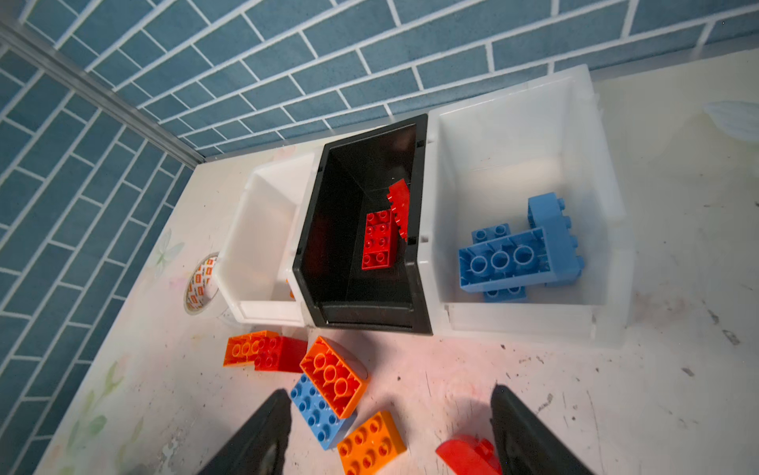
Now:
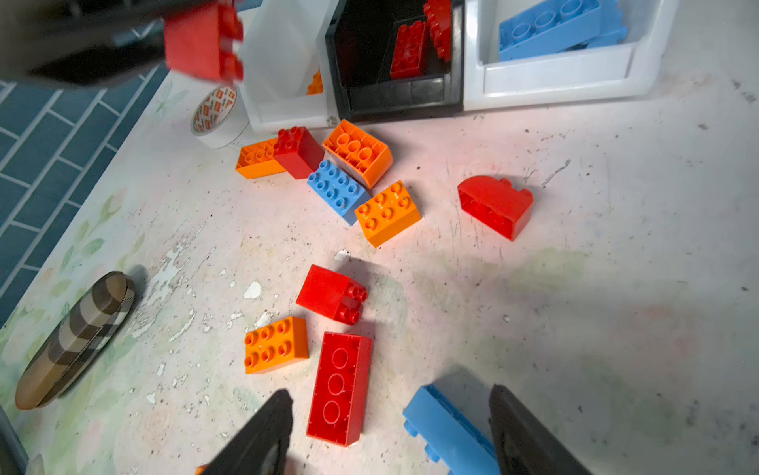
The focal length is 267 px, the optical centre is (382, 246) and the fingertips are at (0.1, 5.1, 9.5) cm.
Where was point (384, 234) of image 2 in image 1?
out of view
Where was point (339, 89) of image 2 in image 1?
[311, 307]
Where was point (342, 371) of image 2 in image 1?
out of view
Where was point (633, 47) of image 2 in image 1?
[594, 310]
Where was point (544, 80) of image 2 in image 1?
[510, 321]
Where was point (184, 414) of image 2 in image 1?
out of view
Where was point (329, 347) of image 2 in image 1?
out of view
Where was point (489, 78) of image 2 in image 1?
[453, 315]
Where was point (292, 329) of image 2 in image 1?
out of view
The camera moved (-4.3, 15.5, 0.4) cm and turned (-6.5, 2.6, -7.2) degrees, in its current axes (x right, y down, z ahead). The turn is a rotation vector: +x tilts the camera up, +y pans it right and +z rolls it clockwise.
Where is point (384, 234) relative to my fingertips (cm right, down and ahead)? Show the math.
Same point in image 1: out of view, so can't triangulate
Depth ≈ 22.9 cm
Right of the camera = (x - centre x) · depth / focal length = (384 - 382) · 22.9 / 267 = 0.2 cm
Down from the camera = (y - centre y) · depth / focal length = (234 - 246) · 22.9 / 267 = -1.0 cm
Offset = (right, down, depth) - fingertips = (0.2, -1.0, 22.9) - (0.1, 5.1, 9.5) = (0.1, -6.1, 13.4) cm
Between the fingers? no
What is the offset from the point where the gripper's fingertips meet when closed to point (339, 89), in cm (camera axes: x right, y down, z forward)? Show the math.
Same point in image 1: (311, 307)
Lens distortion: small, but non-square pixels can throw off triangulation
Depth ≈ 25.5 cm
Right of the camera ≈ -4.2 cm
Down from the camera ≈ -14.0 cm
Offset = (right, down, depth) - fingertips = (-4.2, -14.0, 25.5) - (0.1, 5.1, 9.5) = (-4.3, -19.1, 16.0) cm
Between the fingers? no
